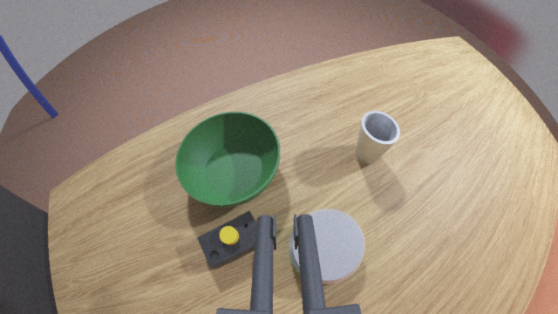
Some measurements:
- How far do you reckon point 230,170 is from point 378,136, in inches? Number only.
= 9
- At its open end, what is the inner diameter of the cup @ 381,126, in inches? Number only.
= 2
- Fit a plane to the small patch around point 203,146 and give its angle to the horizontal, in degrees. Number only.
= 51
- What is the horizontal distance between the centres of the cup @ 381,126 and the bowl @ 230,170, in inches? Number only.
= 8
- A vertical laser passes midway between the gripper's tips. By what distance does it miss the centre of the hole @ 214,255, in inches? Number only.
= 3
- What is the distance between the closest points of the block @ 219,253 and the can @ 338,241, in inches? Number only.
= 1
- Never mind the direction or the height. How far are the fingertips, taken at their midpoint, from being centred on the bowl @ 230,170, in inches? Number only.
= 5
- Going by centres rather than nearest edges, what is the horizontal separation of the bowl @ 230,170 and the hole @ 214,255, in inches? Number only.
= 5
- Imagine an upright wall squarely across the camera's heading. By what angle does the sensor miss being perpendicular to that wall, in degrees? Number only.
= 31
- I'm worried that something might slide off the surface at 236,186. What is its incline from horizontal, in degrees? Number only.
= 0
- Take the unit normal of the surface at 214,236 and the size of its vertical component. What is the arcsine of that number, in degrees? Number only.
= 90
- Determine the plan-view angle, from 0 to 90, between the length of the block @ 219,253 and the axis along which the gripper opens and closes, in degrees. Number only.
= 29
